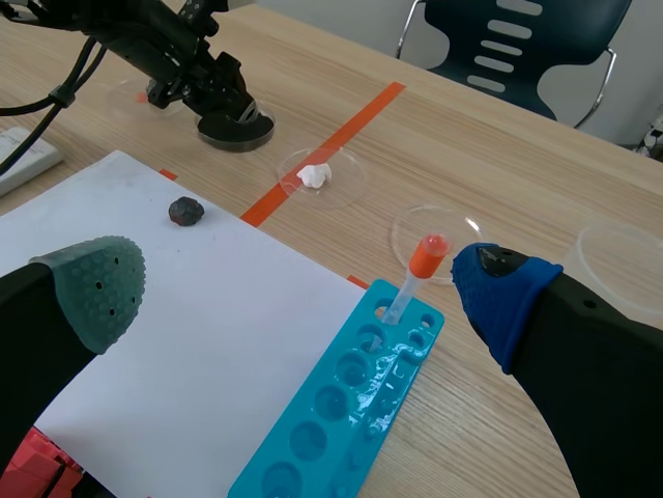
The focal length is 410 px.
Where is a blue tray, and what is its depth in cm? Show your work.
Pixel: (342, 416)
Edge pixels: (303, 383), (383, 439)
Apparent size = sqrt((383 - 303)^2 + (439 - 383)^2) = 98 px
True size ≈ 5.1 cm
Depth = focal length * true size / apparent size = 410 * 5.1 / 98 = 21.3 cm
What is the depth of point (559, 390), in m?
0.08
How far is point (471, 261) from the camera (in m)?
0.11
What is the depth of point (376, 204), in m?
0.41
